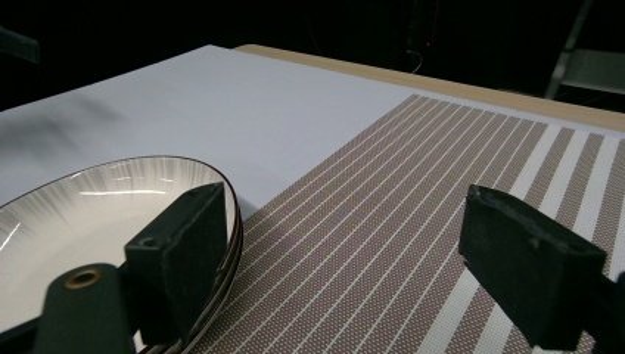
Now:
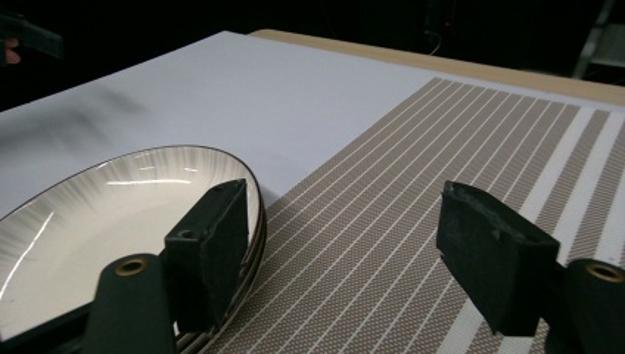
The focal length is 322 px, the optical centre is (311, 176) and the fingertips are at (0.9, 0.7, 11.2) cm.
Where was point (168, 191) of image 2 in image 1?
[144, 201]
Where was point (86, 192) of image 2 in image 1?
[57, 202]
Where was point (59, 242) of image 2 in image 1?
[25, 254]
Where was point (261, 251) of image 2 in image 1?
[236, 262]
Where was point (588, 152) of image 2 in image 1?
[556, 167]
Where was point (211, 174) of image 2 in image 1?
[189, 185]
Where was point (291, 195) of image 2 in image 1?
[270, 207]
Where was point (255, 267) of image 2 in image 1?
[230, 277]
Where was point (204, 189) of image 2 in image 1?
[177, 195]
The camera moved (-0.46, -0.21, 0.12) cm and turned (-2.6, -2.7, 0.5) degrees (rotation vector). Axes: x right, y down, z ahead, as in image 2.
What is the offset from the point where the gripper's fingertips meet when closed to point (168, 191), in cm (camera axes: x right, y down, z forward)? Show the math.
Match in image 1: (144, 201)
Lens distortion: small
With the camera's turn undone = (144, 201) rotated by (2.6, 2.7, -0.5) degrees = (163, 187)
Parallax in x = 163 - 168 = -5 px, too small to triangulate
Depth by eye: about 25.7 cm
Right of the camera = (x - centre x) * depth / focal length = (168 - 311) * 25.7 / 322 = -11.4 cm
Down from the camera = (y - centre y) * depth / focal length = (191 - 176) * 25.7 / 322 = 1.2 cm
Offset = (right, down, depth) - fingertips = (-11.4, 1.2, 25.7) - (0.9, 0.7, 11.2) = (-12.3, 0.5, 14.5) cm
Between the fingers? no
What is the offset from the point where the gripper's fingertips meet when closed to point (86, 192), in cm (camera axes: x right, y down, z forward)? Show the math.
Match in image 1: (57, 202)
Lens distortion: small
With the camera's turn undone = (57, 202) rotated by (2.6, 2.7, -0.5) degrees = (82, 189)
Parallax in x = 82 - 86 = -4 px, too small to triangulate
Depth by eye: about 24.2 cm
Right of the camera: about -17.2 cm
Down from the camera: about 1.2 cm
Offset = (right, down, depth) - fingertips = (-17.2, 1.2, 24.2) - (0.9, 0.7, 11.2) = (-18.1, 0.5, 13.0) cm
Between the fingers? no
